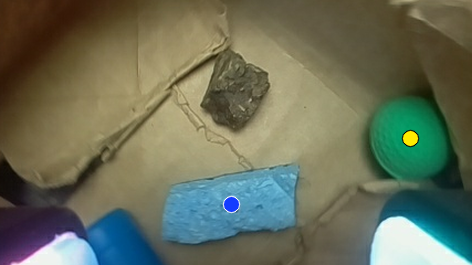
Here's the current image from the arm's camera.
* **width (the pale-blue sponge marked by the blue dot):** 0.03 m
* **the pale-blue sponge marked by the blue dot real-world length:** 0.06 m
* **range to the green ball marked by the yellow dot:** 0.16 m
